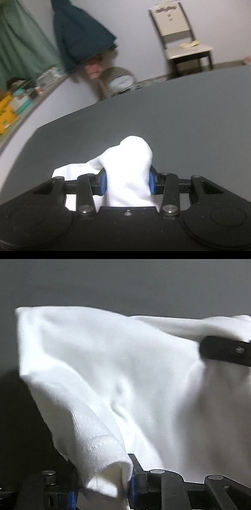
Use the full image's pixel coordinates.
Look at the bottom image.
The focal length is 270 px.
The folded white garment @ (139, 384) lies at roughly 20 centimeters from the camera.
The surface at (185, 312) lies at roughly 41 centimeters from the camera.
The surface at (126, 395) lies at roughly 20 centimeters from the camera.
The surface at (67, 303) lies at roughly 33 centimeters from the camera.
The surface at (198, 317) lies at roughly 41 centimeters from the camera.
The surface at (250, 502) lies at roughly 8 centimeters from the camera.
